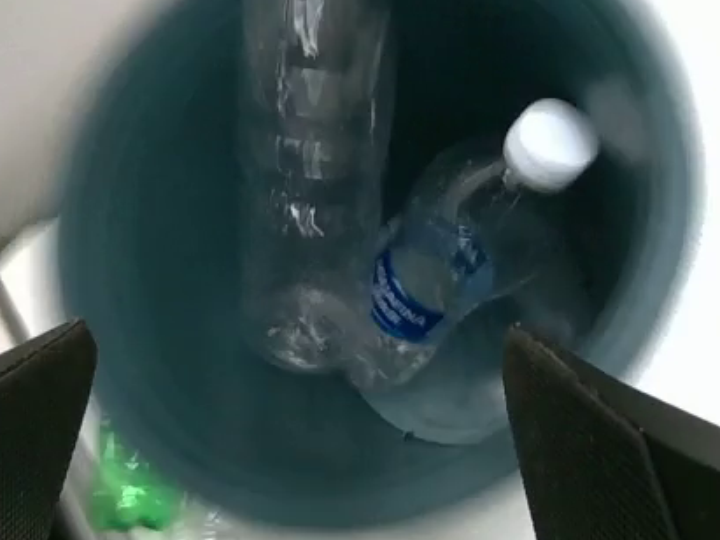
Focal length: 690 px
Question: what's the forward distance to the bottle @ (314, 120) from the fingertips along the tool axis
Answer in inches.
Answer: 6.0 inches

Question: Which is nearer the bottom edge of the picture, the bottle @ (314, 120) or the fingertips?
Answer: the fingertips

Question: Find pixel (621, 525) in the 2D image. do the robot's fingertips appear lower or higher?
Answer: higher

